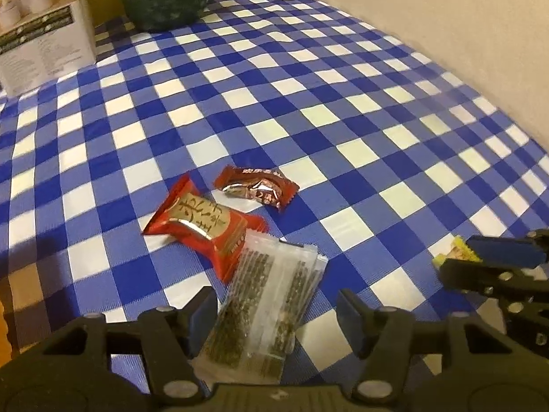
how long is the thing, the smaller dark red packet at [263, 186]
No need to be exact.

About 0.05 meters

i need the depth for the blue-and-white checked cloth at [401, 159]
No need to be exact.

About 0.27 meters

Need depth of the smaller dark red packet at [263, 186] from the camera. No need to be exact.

About 0.22 meters

